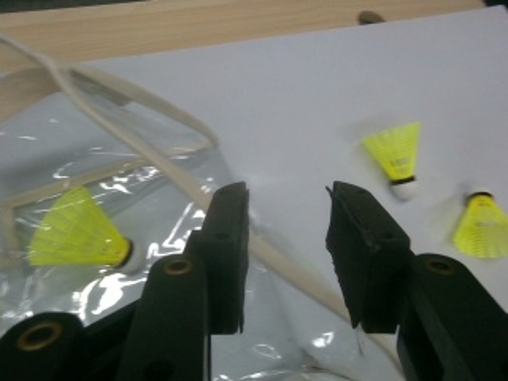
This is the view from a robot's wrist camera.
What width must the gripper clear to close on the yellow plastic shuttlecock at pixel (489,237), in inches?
2.4 in

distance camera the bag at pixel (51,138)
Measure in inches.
13.2 in

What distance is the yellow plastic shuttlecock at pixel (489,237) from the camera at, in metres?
0.388 m

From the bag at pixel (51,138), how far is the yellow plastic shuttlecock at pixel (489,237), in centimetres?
47.9 cm

